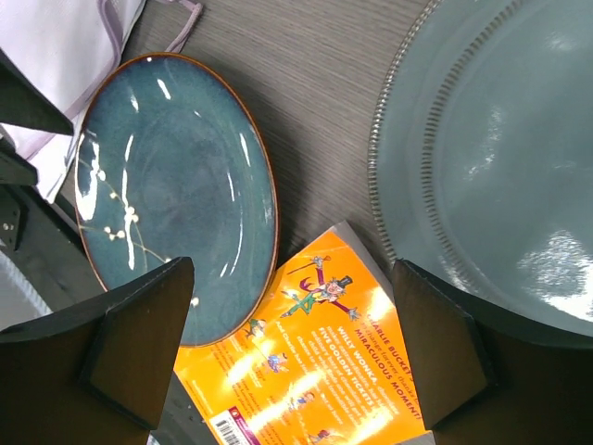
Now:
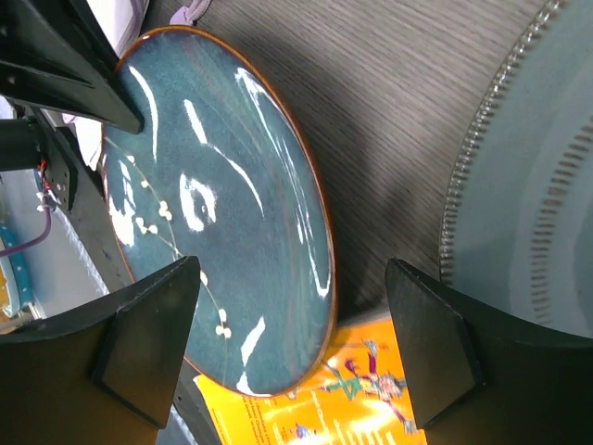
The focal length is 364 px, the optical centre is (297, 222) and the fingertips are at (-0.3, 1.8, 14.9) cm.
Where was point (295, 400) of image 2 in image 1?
[263, 336]
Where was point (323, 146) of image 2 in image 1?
[273, 139]
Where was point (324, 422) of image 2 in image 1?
[290, 342]
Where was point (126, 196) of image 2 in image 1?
[95, 209]
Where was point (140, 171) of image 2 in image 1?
[109, 185]
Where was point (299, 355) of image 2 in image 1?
[252, 291]
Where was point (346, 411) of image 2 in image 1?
[306, 324]
